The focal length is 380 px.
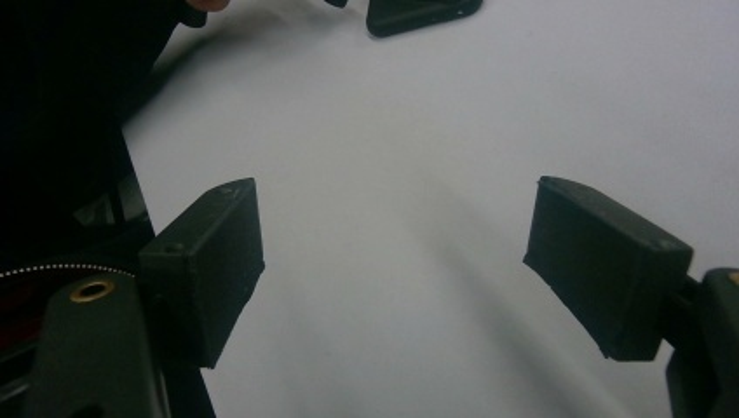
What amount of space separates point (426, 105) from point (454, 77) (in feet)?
0.078

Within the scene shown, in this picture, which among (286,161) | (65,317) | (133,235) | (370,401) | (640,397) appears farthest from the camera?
(133,235)

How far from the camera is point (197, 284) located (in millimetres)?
67

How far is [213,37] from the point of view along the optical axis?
1.133ft

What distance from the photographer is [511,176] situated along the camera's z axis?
17.1cm

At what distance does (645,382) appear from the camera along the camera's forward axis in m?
0.119

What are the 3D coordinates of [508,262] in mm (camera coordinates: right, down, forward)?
(56, 22, 153)

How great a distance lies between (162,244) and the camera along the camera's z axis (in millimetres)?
69

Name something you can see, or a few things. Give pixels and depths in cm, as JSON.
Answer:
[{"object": "dark sleeve", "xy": [61, 105], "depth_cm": 27.5}]

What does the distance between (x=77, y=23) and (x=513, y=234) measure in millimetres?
299

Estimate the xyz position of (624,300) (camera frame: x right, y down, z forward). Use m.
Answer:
(0.049, 0.018, 0.072)

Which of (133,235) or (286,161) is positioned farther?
(133,235)

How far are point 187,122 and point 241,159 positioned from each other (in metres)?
0.080

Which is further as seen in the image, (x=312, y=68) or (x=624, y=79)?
(x=312, y=68)

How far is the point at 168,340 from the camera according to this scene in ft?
0.229

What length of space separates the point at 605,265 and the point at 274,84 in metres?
0.250

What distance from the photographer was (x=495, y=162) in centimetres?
17.8

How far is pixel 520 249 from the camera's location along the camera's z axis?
0.154 meters
